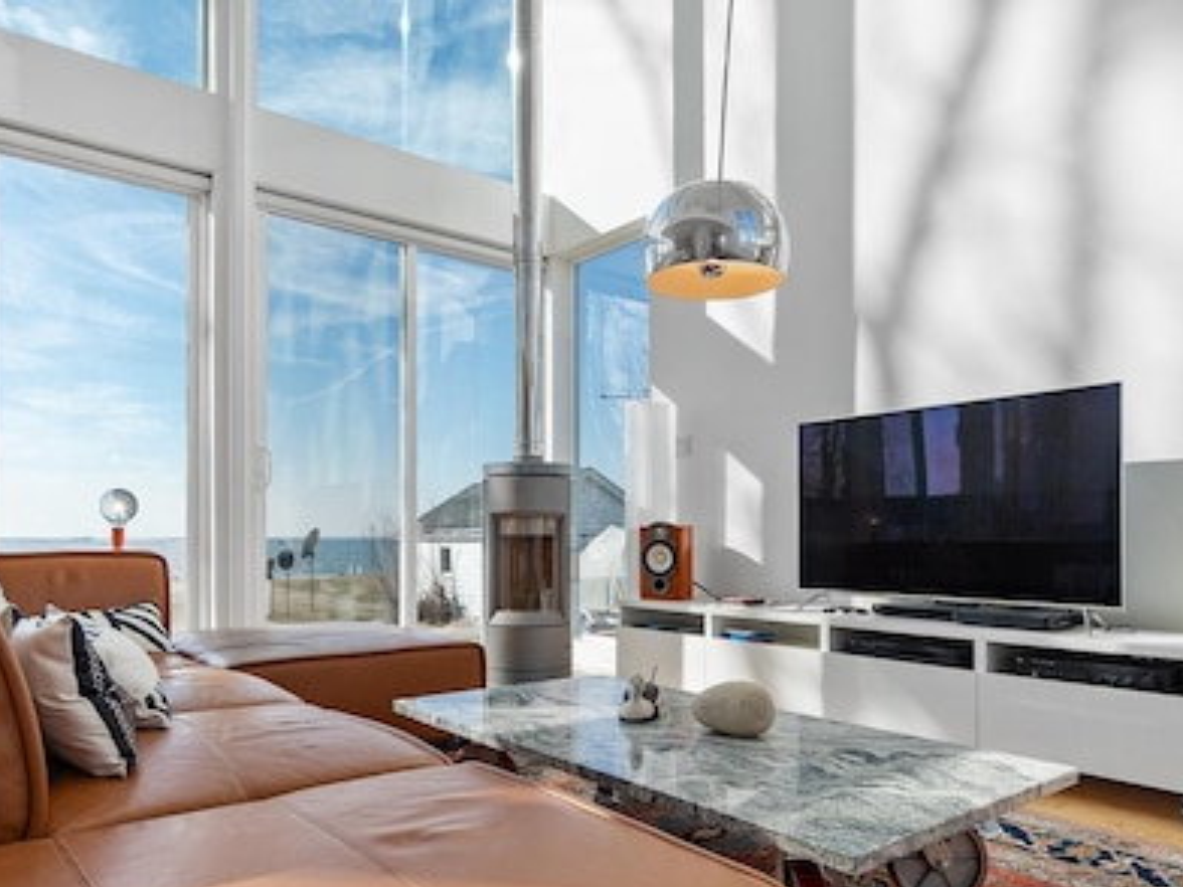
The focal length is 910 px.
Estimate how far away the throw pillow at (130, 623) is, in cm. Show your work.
Endpoints: (84, 609), (172, 651)
Real size ≈ 31.1 cm
Size in the image = √((172 - 84)² + (651 - 609)²) = 98 px
Depth = focal length × real size / size in the image = 910 × 31.1 / 98 = 288.8 cm
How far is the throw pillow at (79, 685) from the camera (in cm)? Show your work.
Endpoints: (48, 617), (105, 778)
Real size ≈ 29.3 cm
Size in the image = √((105 - 48)² + (778 - 617)²) = 171 px
Depth = focal length × real size / size in the image = 910 × 29.3 / 171 = 155.9 cm
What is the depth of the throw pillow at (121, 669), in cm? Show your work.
Endpoints: (98, 611), (166, 728)
Real size ≈ 28.2 cm
Size in the image = √((166 - 98)² + (728 - 611)²) = 135 px
Depth = focal length × real size / size in the image = 910 × 28.2 / 135 = 190.1 cm
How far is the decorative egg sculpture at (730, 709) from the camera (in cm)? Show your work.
Endpoints: (693, 710), (777, 710)
Real size ≈ 19.0 cm
Size in the image = 777 - 693 = 84 px
Depth = focal length × real size / size in the image = 910 × 19.0 / 84 = 205.8 cm
